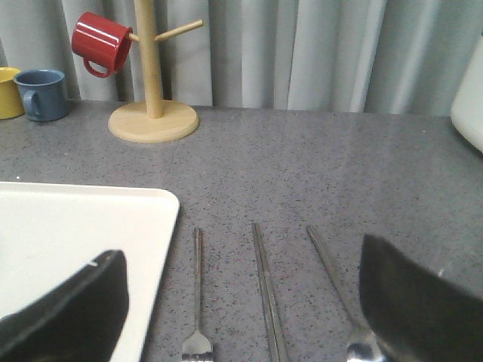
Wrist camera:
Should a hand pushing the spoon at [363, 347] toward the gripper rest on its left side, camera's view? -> no
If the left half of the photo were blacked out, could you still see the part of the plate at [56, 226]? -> no
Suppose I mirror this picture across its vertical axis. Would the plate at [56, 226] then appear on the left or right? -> right
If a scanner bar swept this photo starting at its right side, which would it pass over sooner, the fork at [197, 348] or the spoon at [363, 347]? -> the spoon
